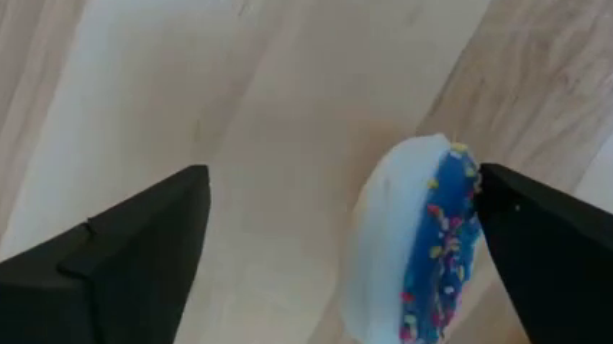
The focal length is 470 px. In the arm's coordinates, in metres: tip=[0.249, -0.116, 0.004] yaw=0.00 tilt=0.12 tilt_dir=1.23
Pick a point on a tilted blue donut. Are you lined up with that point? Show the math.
Tilted blue donut: pixel (425, 254)
Spot straight below the gripper: (341, 170)
Offset right in the image ≈ 0.015 m
Offset up in the image ≈ -0.009 m
Image right, in the arm's axes = (cos(yaw), sin(yaw)) = (cos(0.00), sin(0.00)) = (1.000, 0.000)
Image up, in the arm's axes = (-sin(yaw), cos(yaw)) = (0.000, 1.000)
Move = offset right · image right + offset up · image up = 0.015 · (1.000, 0.000) + (-0.009) · (0.000, 1.000) = (0.015, -0.009) m
Target = tip + move = (0.249, -0.116) + (0.015, -0.009) = (0.264, -0.125) m
Distance to move = √(0.015² + (-0.009)²) = 0.017 m
Lined up (within 0.02 m)? 0.017 < 0.02, so yes
